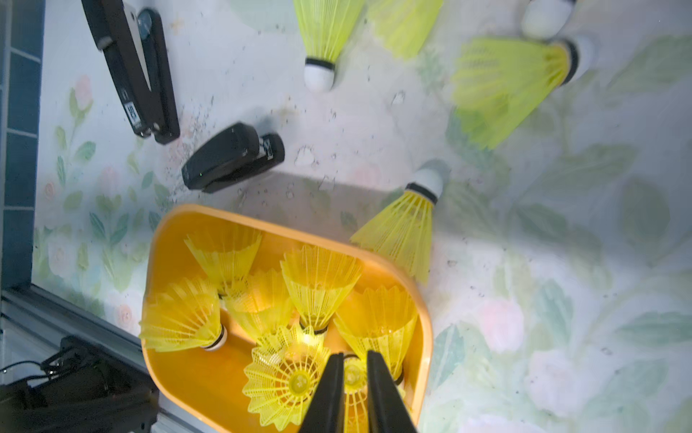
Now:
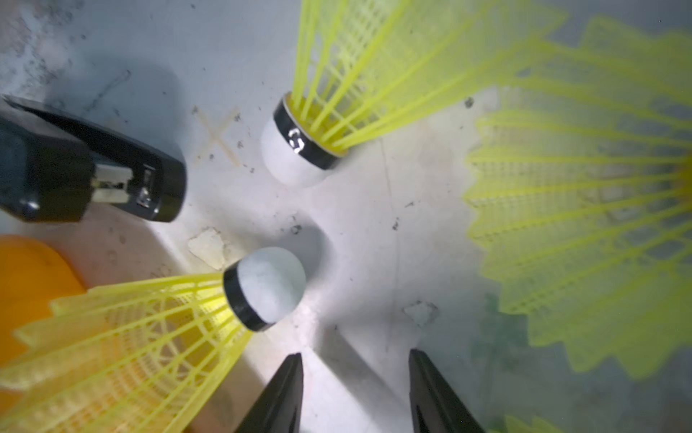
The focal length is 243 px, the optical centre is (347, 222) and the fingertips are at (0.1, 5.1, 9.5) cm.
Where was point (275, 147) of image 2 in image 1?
[311, 72]
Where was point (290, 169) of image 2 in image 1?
[319, 77]
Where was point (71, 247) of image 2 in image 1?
[244, 214]
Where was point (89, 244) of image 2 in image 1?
[251, 208]
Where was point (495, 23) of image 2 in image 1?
out of view
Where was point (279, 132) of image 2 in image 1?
[309, 65]
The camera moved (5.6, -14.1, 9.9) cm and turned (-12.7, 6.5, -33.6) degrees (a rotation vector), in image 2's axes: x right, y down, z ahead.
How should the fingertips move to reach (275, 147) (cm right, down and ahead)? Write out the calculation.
Same point in image 1: (311, 72)
Lens distortion: small, but non-square pixels can throw off triangulation
Estimated depth ≈ 8.0 cm
Right of the camera ≈ -2.4 cm
Down from the camera ≈ -2.3 cm
Offset = (right, down, depth) − fingertips = (-2.4, -2.3, 8.0) − (0.1, 5.1, 9.5) = (-2.5, -7.4, -1.5) cm
If I closed now, would that point be between the fingertips? no
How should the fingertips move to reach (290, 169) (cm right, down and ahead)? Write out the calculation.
Same point in image 1: (319, 77)
Lens distortion: small, but non-square pixels can throw off triangulation
Estimated depth ≈ 8.2 cm
Right of the camera = (x − centre x) × depth / focal length = (290 − 347) × 8.2 / 243 = -1.9 cm
Down from the camera = (y − centre y) × depth / focal length = (169 − 222) × 8.2 / 243 = -1.8 cm
Offset = (right, down, depth) − fingertips = (-1.9, -1.8, 8.2) − (0.1, 5.1, 9.5) = (-2.0, -6.9, -1.3) cm
If I closed now, would that point be between the fingertips? no
